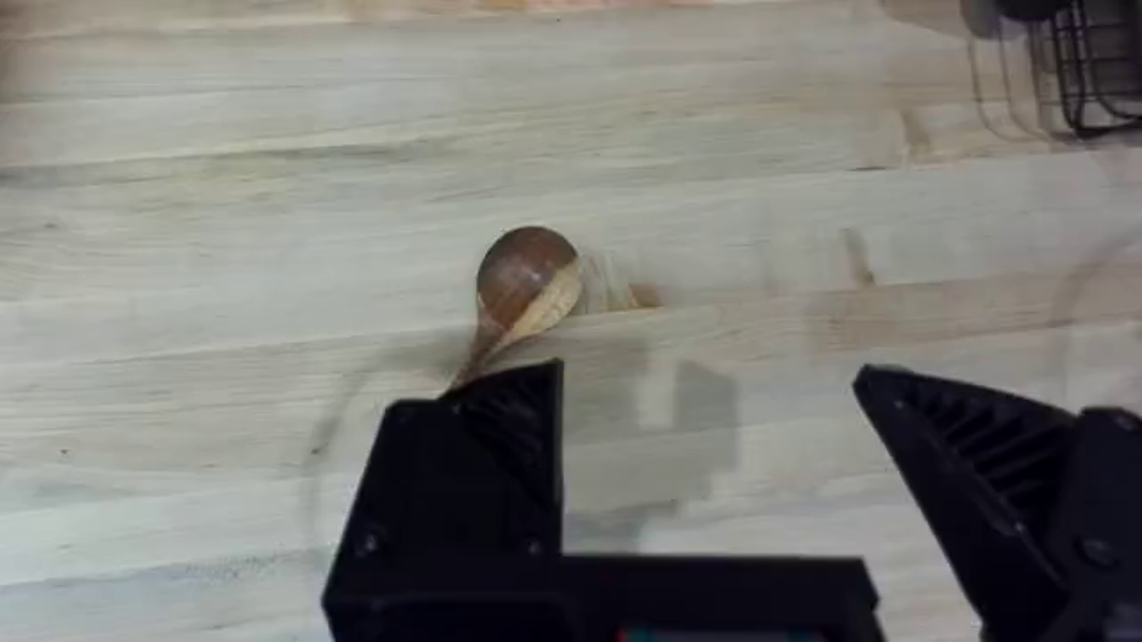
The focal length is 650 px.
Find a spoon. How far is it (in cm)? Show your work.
Pixel: (529, 286)
Edge pixels: (476, 302), (558, 322)
Apparent span = √((558 - 476)² + (322 - 302)²) = 84 px
Real span ≈ 5.8 cm
Distance from the camera = focal length · real span / apparent span = 650 · 5.8 / 84 = 44.9 cm
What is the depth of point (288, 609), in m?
0.43
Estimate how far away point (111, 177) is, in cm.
45.1
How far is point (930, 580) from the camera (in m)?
0.47
